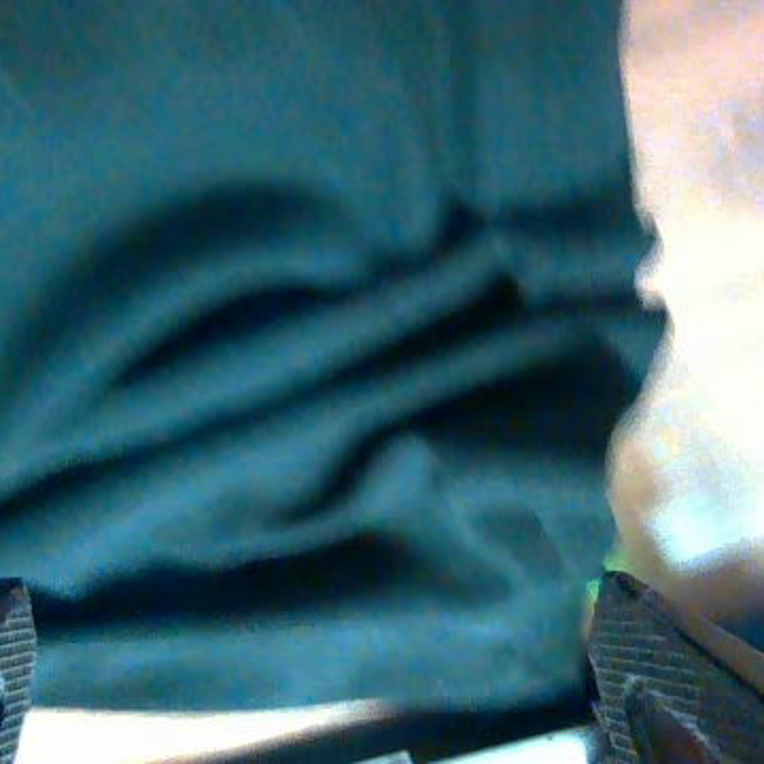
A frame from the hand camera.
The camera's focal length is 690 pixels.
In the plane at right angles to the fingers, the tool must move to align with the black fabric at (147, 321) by 3.6 cm left and 2.0 cm up.
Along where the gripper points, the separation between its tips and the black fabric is 7.1 cm.
